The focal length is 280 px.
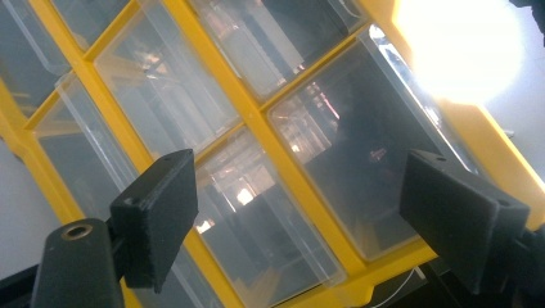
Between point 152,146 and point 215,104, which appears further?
point 152,146

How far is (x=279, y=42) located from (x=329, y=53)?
3.3 cm

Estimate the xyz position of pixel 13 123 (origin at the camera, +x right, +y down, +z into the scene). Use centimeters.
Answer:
(-22.7, -2.6, 24.4)

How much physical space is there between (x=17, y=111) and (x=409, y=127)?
1.061 ft

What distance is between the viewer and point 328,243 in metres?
0.176

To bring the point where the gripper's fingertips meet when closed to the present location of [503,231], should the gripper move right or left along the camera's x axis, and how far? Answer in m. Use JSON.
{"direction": "right", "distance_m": 0.046}

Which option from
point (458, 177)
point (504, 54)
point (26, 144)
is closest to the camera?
point (458, 177)

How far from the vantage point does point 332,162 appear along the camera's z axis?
0.569ft

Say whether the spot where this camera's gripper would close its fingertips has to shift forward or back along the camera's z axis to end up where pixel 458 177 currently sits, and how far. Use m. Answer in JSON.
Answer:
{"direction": "back", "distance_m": 0.036}

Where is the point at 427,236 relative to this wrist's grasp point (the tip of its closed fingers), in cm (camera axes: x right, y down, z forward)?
(3.9, 1.9, -2.7)

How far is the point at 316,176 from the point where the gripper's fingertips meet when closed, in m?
0.068

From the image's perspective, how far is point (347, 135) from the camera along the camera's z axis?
0.554ft

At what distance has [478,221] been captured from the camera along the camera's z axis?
0.069m

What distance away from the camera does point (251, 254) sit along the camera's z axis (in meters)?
0.200

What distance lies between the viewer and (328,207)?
0.578 ft

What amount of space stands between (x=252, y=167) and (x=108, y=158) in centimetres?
11.6

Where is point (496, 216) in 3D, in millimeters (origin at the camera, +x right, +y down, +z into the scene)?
(53, 15, 65)

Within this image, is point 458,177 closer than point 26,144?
Yes

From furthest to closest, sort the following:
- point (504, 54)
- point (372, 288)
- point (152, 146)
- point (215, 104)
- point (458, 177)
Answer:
1. point (504, 54)
2. point (152, 146)
3. point (215, 104)
4. point (372, 288)
5. point (458, 177)

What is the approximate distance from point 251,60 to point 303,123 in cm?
5.5

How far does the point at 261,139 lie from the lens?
7.12 inches

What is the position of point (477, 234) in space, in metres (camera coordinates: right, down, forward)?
(0.051, 0.020, 0.069)

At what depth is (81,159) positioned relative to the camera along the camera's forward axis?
0.789 ft

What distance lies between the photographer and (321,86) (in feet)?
0.557

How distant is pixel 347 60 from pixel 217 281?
176mm

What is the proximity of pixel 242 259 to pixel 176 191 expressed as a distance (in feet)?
0.451

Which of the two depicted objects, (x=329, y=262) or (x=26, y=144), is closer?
(x=329, y=262)
